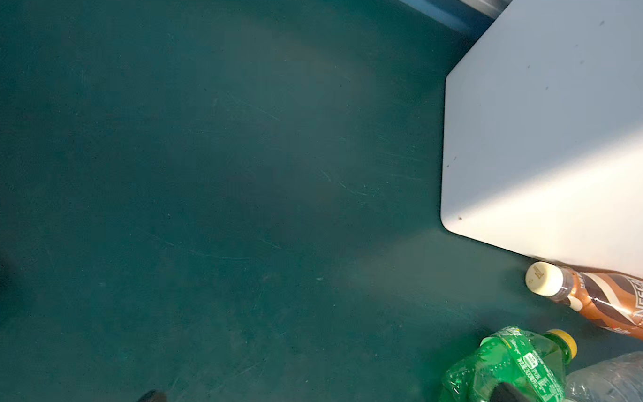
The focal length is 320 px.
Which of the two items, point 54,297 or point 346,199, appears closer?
point 54,297

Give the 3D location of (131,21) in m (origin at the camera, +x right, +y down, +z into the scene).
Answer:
(-0.163, -0.143, 0.279)

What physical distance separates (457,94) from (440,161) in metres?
0.07

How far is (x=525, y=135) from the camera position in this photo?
23.9 cm

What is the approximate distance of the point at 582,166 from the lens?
0.640 ft

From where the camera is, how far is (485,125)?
0.938ft

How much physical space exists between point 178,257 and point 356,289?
0.15 m

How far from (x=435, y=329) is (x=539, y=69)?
22.0 cm

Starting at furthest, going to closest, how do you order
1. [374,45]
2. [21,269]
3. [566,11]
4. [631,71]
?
[374,45] → [566,11] → [21,269] → [631,71]

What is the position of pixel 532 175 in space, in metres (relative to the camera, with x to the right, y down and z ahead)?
(0.151, -0.016, 0.225)

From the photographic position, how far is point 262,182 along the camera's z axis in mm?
275

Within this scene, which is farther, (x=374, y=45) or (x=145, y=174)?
(x=374, y=45)

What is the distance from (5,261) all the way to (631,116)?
0.38 meters

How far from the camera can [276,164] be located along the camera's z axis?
0.933 ft

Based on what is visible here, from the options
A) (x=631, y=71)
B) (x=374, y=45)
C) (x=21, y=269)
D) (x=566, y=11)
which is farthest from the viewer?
(x=374, y=45)

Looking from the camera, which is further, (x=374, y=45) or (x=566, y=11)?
(x=374, y=45)

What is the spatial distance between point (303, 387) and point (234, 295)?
0.277 ft

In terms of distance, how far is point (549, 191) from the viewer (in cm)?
21.9

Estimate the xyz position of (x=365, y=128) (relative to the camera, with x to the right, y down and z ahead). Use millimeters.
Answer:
(45, -68, 326)

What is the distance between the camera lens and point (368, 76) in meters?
0.35

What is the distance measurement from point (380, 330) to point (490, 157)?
169mm

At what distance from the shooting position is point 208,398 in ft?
0.71

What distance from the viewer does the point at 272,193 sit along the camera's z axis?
0.28m
